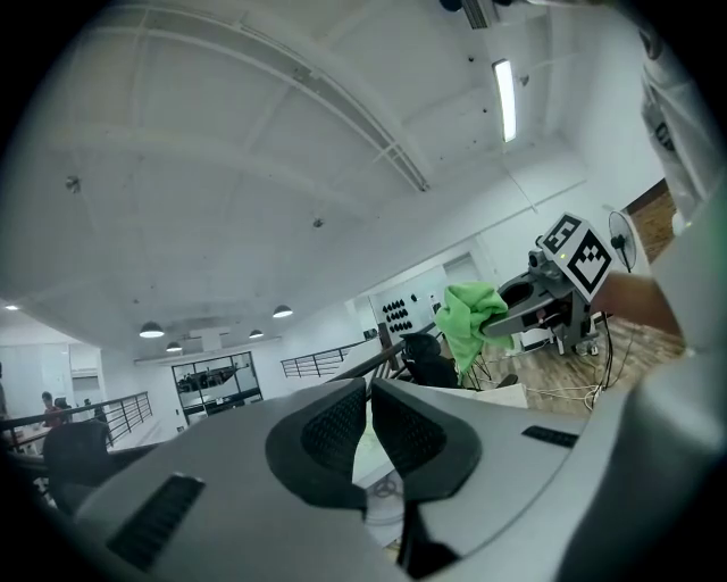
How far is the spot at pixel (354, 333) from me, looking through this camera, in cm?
462.7 centimeters.

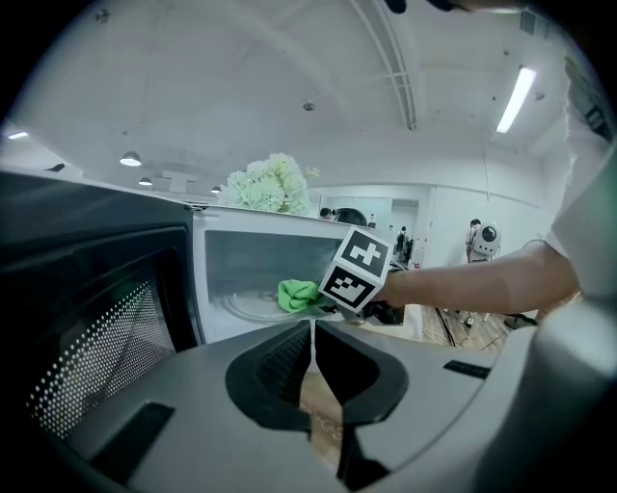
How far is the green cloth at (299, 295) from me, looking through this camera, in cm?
27.4 centimeters.

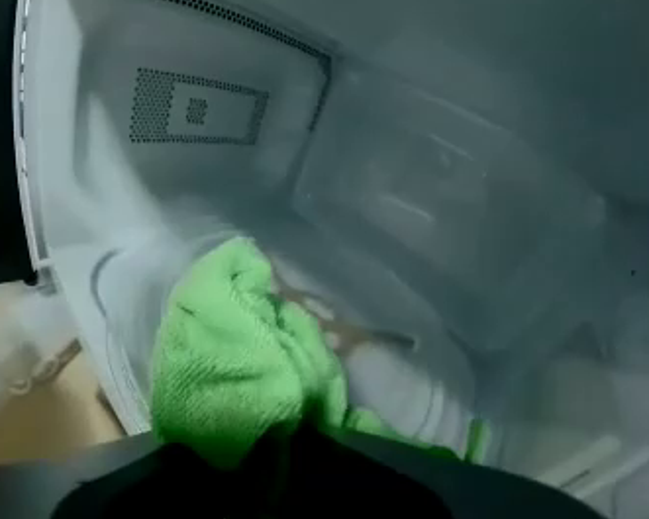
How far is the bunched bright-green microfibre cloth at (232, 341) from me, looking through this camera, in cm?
8.5 centimeters.

